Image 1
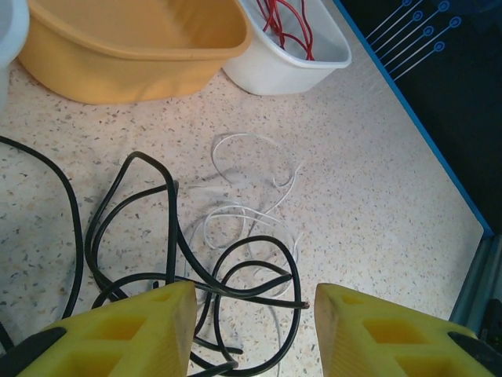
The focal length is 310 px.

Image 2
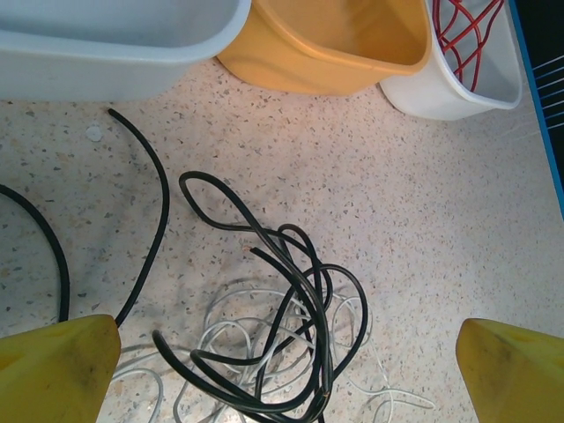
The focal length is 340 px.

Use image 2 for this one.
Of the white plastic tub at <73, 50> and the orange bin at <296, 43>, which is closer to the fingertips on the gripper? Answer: The white plastic tub.
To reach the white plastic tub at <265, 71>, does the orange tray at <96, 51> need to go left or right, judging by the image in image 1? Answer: Right.
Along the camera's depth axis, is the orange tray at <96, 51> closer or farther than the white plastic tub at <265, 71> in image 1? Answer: Closer.
